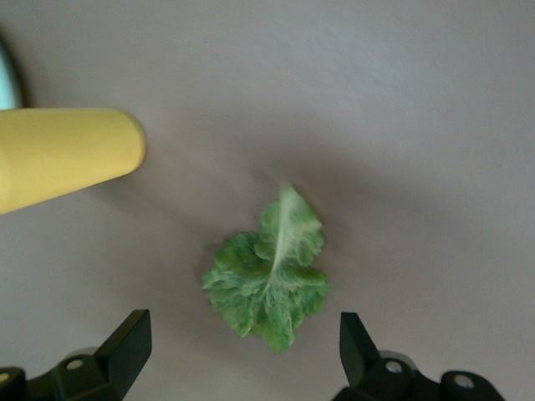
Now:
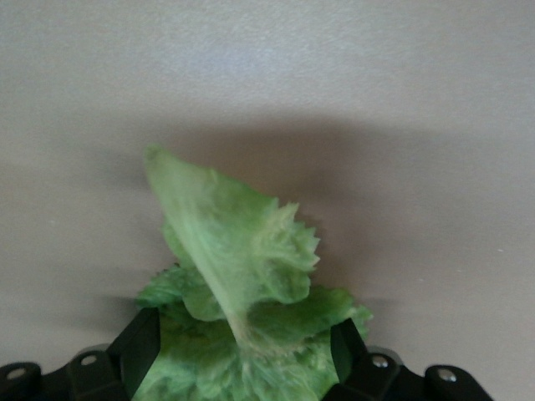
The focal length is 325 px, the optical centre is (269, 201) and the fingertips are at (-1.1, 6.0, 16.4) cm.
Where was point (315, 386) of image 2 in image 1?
[291, 311]
